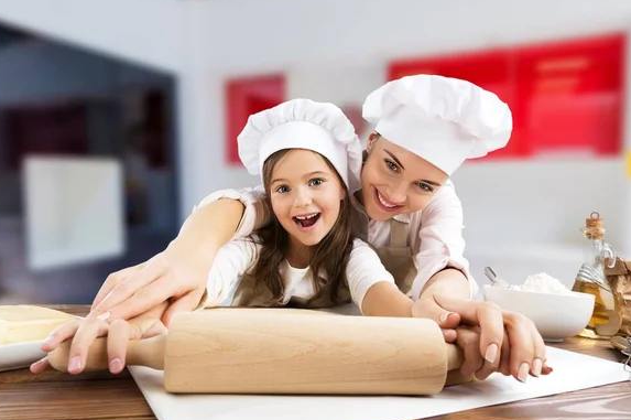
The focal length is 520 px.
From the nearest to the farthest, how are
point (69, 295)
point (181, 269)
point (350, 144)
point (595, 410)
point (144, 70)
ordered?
point (595, 410) < point (181, 269) < point (350, 144) < point (69, 295) < point (144, 70)

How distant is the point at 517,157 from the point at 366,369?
7.15 feet

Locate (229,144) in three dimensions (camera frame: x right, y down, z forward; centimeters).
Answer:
(-52, -39, 315)

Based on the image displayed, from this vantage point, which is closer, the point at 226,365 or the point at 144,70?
the point at 226,365

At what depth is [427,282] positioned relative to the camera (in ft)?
2.18

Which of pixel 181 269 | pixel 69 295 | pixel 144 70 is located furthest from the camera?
pixel 144 70

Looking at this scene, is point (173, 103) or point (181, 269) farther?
point (173, 103)

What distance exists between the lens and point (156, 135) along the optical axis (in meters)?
2.93

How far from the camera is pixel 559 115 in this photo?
7.59 feet

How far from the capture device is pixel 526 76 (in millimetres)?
2349

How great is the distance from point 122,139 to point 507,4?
1939 millimetres

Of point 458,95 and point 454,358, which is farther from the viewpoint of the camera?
point 458,95

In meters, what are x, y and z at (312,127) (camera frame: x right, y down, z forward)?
(0.00, -0.11, 0.72)

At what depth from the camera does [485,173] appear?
2506 mm

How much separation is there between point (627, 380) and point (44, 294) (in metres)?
2.20

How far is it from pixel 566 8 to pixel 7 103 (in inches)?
91.2

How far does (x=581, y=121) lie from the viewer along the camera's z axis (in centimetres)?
228

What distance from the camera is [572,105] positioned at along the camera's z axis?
2.29 metres

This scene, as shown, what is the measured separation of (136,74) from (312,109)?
7.37 ft

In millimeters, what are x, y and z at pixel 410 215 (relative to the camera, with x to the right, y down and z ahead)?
(149, 9, 814)

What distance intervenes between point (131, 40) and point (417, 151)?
2.49 meters

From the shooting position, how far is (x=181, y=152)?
10.5 feet

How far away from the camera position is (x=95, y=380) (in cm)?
44
